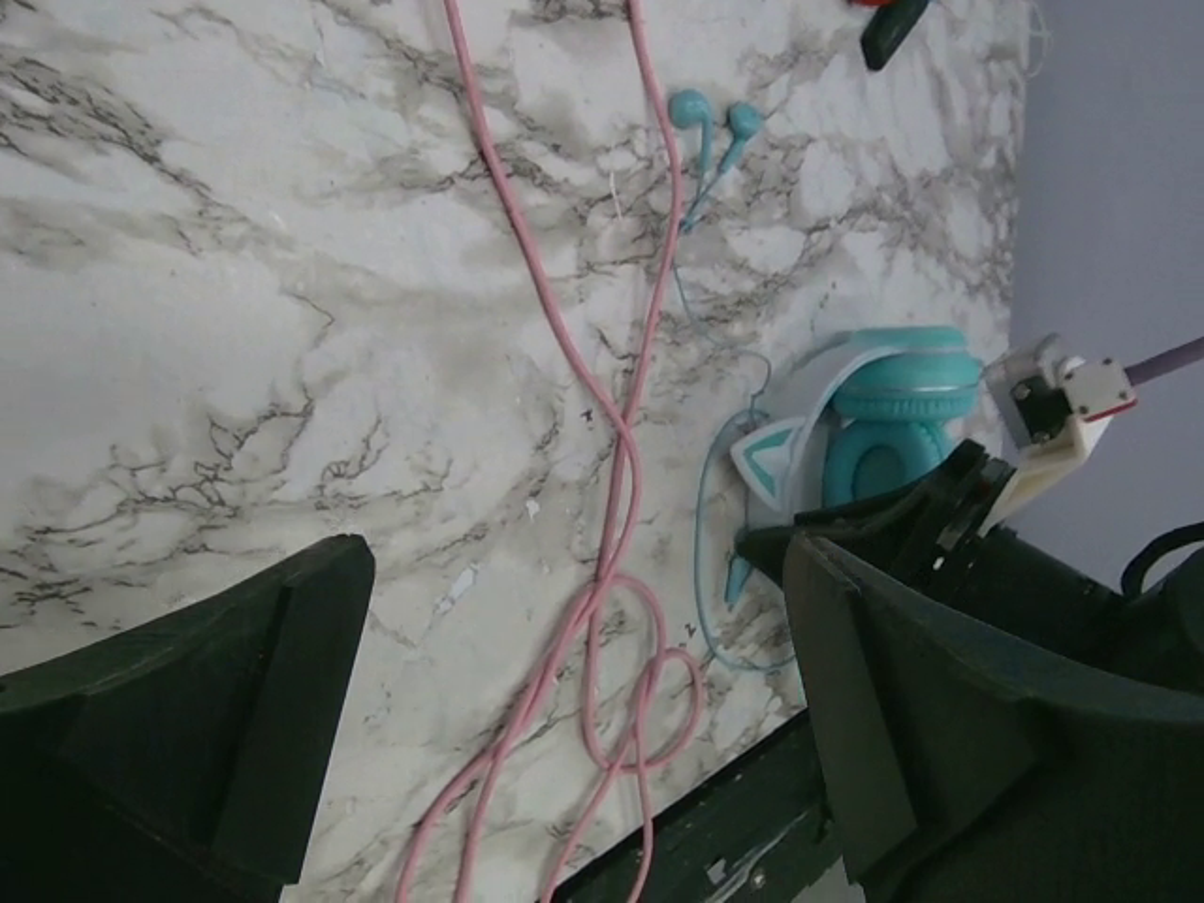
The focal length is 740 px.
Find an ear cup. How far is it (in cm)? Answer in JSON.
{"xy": [875, 459], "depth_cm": 45.1}
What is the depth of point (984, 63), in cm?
61.0
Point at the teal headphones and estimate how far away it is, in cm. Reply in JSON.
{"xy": [900, 399], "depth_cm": 41.6}
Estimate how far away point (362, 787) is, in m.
0.254
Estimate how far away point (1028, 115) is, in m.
0.717
